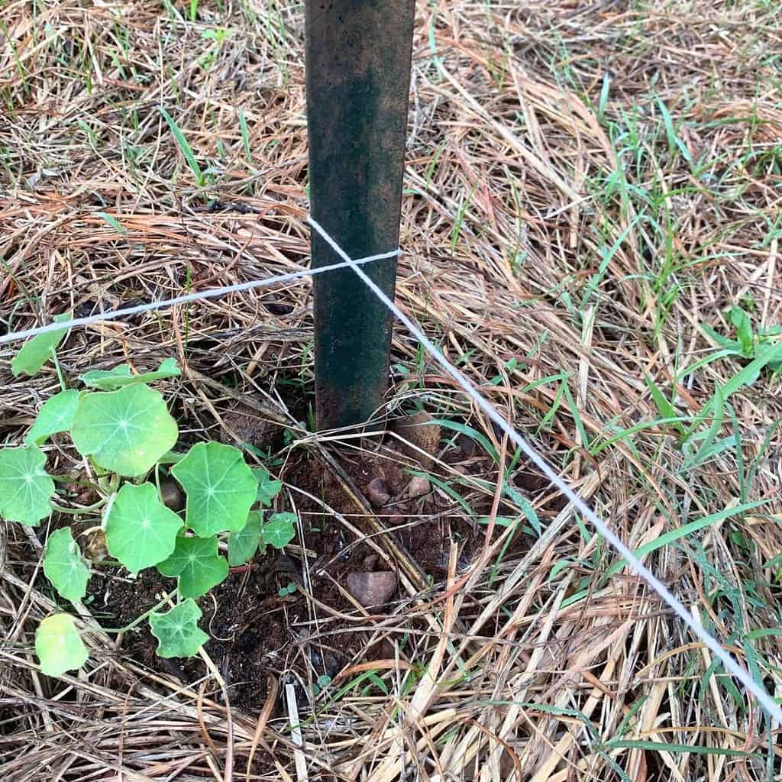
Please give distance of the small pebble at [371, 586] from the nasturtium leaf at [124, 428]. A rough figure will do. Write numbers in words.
One hundred seventy-two millimetres
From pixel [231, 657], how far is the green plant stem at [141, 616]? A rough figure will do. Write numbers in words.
Sixty-one millimetres
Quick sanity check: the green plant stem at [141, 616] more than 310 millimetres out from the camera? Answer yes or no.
Yes
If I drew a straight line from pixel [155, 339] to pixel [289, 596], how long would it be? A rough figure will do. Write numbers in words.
One hundred ninety-seven millimetres
